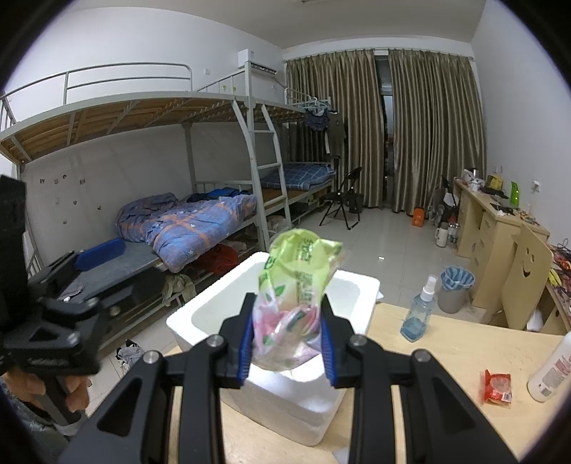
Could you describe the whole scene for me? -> A black gripper holds a shiny plastic packet over a white box on a light wooden table, with a few other items nearby. Behind it is a dorm-style room with metal bunk beds along the left wall and desks on the right. Long curtains hang at the far end.
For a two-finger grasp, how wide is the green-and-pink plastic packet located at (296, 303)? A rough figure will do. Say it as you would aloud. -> three centimetres
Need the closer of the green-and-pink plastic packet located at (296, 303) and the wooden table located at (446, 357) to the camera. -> the green-and-pink plastic packet
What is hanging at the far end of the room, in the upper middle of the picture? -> Long grey-brown curtains
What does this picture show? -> It shows a gripper holding a plastic packet above a white box on a table in a room with bunk beds.
